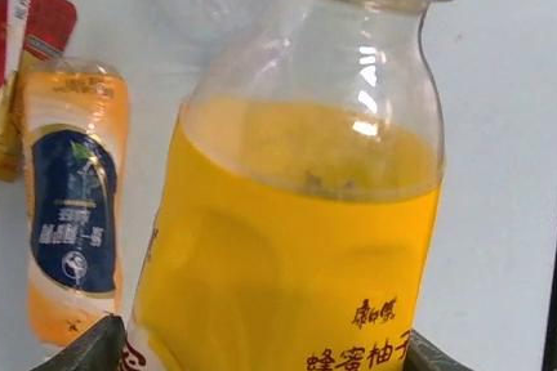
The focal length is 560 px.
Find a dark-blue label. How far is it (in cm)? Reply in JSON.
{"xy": [74, 235], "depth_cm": 35.1}
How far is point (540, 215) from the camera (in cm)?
33.4
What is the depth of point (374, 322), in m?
0.099
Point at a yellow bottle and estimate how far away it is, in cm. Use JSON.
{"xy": [259, 370], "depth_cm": 10.1}
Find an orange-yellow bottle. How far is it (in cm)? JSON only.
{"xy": [74, 112], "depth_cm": 35.8}
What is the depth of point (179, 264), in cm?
9.6
